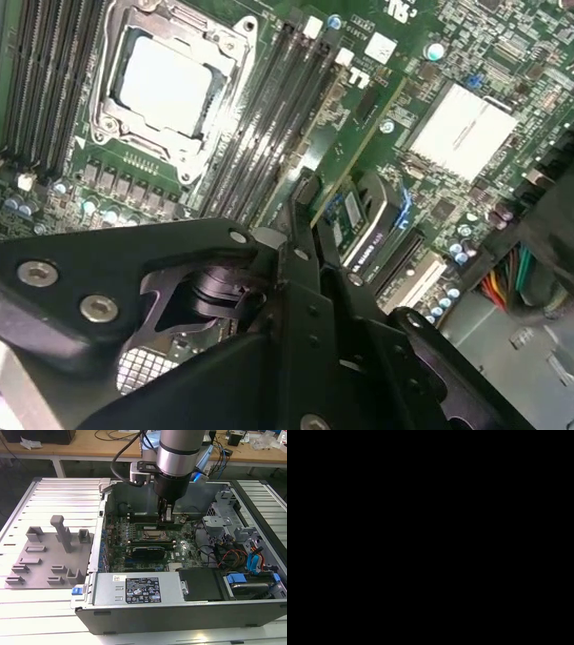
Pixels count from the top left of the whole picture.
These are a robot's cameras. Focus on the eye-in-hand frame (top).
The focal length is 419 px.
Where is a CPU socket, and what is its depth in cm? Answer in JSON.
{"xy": [164, 79], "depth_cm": 22.5}
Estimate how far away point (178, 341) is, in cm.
30.4
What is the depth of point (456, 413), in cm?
10.3
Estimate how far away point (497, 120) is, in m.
0.225
